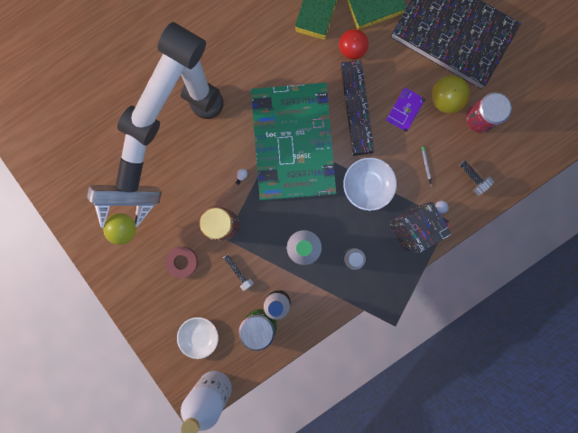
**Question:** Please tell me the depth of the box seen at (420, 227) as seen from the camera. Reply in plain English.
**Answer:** 1.21m or so.

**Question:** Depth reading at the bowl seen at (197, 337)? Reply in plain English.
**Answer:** I'd estimate 1.42m.

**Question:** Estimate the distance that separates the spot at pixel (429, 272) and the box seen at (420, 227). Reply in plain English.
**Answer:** I get 1.00m.

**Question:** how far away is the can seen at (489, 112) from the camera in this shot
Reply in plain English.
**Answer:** About 1.30m.

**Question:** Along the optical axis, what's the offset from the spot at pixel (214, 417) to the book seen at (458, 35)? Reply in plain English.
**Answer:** The book seen at (458, 35) is farther by 0.18m.

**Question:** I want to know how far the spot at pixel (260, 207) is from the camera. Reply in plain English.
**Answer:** 1.43m, roughly.

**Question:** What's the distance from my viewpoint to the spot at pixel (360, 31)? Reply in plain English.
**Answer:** 1.39m from the camera.

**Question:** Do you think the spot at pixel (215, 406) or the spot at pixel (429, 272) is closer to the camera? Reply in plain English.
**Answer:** The spot at pixel (215, 406) is closest.

